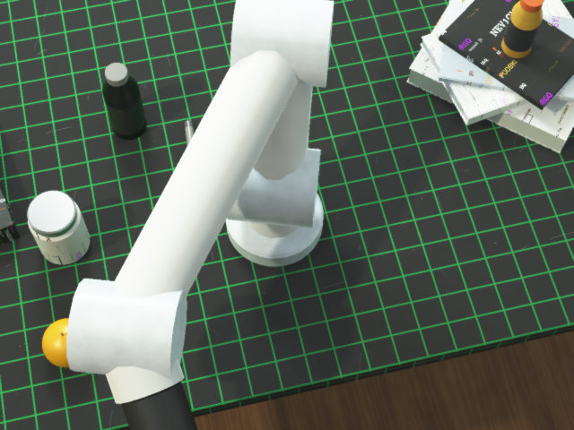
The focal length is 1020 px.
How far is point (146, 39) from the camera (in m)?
1.55
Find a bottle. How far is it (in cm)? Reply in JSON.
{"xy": [522, 28], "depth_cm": 139.3}
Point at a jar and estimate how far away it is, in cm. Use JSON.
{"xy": [58, 227], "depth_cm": 130.1}
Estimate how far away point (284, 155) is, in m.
1.24
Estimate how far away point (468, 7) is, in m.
1.49
